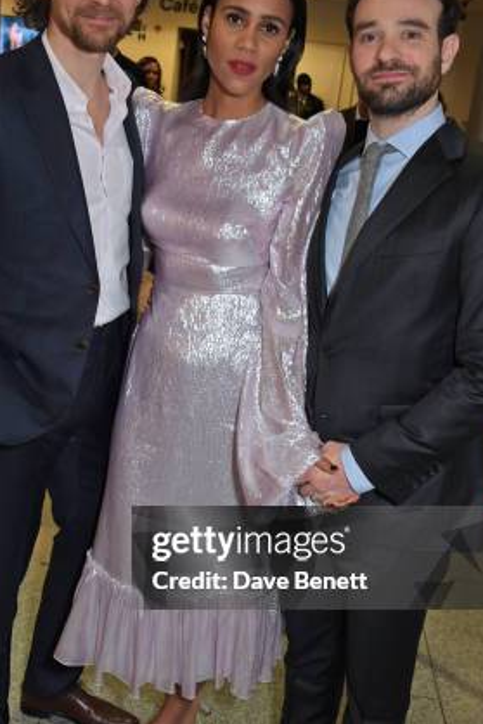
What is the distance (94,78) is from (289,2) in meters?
0.46

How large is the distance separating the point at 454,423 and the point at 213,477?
0.62 metres

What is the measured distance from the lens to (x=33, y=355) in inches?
82.6

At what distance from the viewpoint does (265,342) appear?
2.09 m

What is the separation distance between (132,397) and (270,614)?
615 mm

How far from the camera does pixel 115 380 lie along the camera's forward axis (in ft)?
7.66

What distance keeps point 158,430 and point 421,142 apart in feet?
2.76

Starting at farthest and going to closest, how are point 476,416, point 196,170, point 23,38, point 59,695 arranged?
point 23,38 > point 59,695 > point 196,170 > point 476,416

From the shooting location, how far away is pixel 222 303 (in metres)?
2.13

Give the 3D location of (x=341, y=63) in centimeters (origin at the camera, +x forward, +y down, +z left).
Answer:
(1786, -545, -183)

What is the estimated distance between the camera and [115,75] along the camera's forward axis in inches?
87.0

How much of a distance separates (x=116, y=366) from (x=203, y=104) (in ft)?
2.11

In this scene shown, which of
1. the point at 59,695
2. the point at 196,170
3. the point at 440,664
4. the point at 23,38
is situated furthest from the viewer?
the point at 23,38

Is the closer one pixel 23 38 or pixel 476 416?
pixel 476 416

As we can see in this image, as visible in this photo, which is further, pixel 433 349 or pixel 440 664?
pixel 440 664

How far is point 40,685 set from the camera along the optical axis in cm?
268

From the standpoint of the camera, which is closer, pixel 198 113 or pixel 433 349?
pixel 433 349

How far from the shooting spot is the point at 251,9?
2.11 m

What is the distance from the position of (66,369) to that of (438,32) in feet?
3.40

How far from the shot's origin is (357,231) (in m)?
1.93

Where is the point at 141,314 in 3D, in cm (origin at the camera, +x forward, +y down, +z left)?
(227, -11, 24)

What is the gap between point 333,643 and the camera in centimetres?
217

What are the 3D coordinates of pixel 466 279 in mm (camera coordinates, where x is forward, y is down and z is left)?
(1763, -148, -405)
